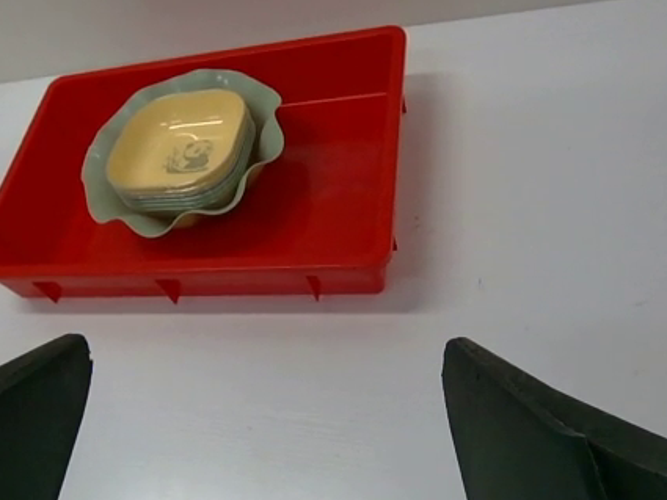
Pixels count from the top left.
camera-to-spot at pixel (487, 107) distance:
65.3 cm
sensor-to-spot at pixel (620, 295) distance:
50.8 cm
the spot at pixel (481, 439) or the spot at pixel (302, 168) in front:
the spot at pixel (481, 439)
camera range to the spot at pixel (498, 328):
51.5 cm
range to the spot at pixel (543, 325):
50.8 cm
